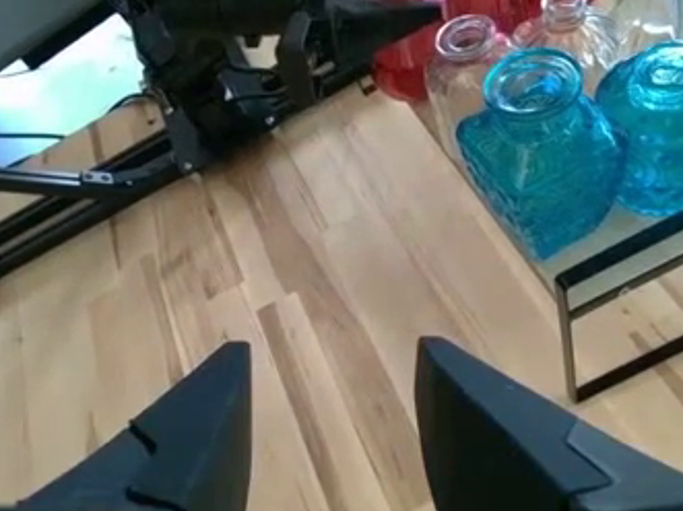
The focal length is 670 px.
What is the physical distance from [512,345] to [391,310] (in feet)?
0.355

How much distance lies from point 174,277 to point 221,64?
0.236 metres

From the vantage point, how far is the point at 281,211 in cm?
71.0

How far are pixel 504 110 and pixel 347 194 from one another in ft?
1.199

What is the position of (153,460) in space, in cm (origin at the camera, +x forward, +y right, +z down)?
(6.4, -1.8, 2.0)

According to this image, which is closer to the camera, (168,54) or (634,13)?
(634,13)

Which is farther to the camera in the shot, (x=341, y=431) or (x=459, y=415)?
(x=341, y=431)

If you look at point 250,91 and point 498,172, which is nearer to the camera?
point 498,172

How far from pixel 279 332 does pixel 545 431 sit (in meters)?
0.563

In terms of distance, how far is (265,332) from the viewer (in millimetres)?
635

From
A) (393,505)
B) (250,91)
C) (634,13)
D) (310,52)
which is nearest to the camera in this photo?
(310,52)

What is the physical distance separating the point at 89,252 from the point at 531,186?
1.855 feet

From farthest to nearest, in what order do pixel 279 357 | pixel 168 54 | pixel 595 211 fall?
pixel 168 54 → pixel 279 357 → pixel 595 211

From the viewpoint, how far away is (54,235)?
0.780m

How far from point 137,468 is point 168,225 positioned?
2.331 ft

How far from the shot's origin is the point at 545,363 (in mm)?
545

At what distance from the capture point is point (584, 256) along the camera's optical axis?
0.421 metres

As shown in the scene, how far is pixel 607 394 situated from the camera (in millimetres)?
520

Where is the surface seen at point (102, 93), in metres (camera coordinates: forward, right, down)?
(0.950, -0.351, -0.237)

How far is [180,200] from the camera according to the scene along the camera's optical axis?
2.503ft

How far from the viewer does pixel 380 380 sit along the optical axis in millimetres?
576

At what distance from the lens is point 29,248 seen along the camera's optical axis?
78.0 cm

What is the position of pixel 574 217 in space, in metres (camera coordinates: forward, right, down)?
(0.387, 0.128, -0.021)
